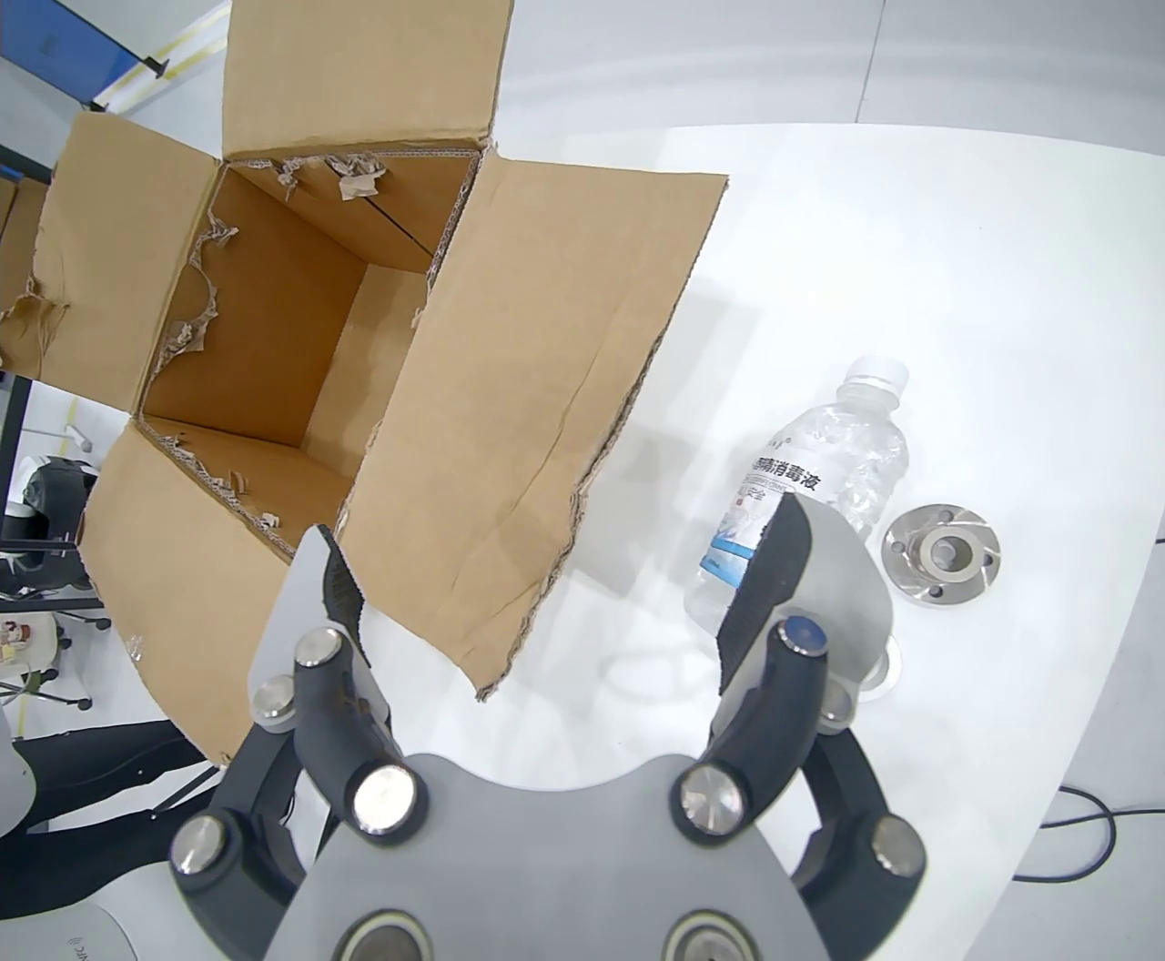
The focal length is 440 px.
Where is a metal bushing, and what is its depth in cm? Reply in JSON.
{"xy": [940, 551], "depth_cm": 23.6}
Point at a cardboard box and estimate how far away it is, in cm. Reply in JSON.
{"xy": [369, 369], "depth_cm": 45.9}
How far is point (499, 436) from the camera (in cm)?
19.5
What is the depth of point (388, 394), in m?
0.444
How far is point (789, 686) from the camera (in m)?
0.068
